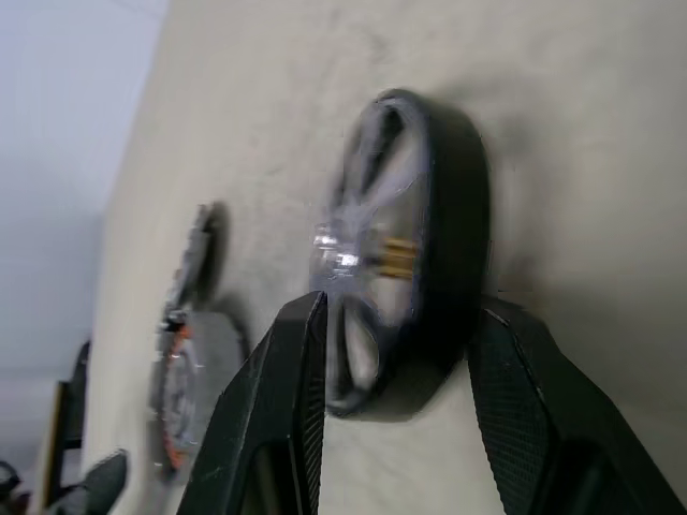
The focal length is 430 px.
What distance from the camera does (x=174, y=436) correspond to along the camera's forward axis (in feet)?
0.721

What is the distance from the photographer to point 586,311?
0.278 ft

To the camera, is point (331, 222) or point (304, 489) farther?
point (331, 222)

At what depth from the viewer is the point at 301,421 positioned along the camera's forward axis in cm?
6.3

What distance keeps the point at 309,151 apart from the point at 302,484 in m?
0.152

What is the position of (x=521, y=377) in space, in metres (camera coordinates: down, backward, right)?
(0.019, -0.067, 0.029)

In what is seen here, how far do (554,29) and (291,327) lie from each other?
90 millimetres

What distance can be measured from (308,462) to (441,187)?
0.054 m

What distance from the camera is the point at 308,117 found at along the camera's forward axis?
0.641 feet

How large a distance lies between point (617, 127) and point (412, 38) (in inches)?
3.14

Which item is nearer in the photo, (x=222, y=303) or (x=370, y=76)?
(x=370, y=76)

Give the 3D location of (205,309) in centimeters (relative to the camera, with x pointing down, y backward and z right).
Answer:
(3.4, -28.4, -8.9)

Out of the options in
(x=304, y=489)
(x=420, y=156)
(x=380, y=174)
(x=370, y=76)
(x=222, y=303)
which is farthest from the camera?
(x=222, y=303)

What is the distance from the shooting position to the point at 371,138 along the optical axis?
11.3cm

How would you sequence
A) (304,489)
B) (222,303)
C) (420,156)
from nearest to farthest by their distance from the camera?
(304,489), (420,156), (222,303)

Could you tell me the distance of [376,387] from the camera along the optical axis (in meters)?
0.086

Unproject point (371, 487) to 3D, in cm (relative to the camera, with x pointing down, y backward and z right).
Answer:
(6.9, -12.6, 1.0)

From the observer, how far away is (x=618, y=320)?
0.080 meters

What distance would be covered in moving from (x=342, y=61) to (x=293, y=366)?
146 millimetres

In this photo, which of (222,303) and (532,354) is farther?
(222,303)

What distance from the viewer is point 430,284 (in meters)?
0.079

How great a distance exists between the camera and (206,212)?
28.1 cm
